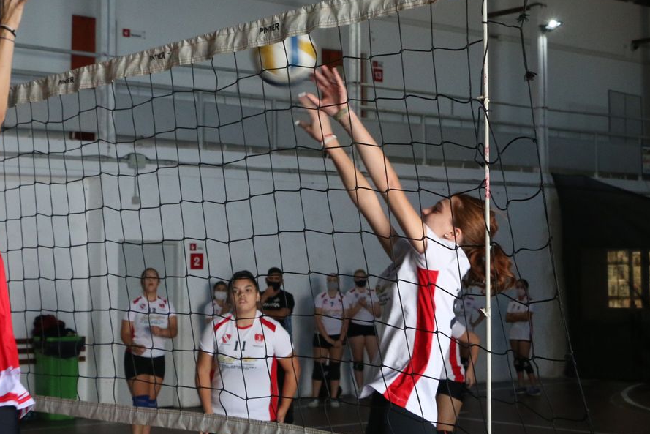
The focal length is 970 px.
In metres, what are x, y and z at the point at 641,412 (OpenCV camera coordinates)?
(3.64, 2.24, 11.40)

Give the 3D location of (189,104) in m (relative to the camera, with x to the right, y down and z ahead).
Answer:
(-1.77, -1.46, 12.45)

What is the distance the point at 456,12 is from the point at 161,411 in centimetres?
1390

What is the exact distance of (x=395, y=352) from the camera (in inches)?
120

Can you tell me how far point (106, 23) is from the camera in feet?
37.7

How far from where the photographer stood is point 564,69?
1789 centimetres

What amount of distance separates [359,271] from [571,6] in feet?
27.2

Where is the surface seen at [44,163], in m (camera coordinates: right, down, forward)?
(-3.17, -0.60, 10.82)

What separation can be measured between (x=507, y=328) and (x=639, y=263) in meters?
2.07

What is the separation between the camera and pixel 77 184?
1128cm

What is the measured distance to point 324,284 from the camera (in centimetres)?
1308

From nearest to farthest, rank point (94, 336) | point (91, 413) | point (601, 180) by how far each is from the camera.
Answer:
point (91, 413)
point (94, 336)
point (601, 180)

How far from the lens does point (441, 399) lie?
6775 mm

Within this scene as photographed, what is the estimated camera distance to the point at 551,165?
53.6ft

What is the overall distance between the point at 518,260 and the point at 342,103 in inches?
484

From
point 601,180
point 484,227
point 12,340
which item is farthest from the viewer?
point 601,180

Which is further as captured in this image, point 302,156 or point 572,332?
point 572,332

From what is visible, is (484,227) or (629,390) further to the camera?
(629,390)

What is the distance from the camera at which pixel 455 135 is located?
15.7 metres

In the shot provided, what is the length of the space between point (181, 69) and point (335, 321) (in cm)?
390

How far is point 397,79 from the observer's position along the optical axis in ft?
50.3

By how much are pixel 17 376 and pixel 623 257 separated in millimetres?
12729

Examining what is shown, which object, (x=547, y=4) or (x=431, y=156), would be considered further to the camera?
(x=547, y=4)
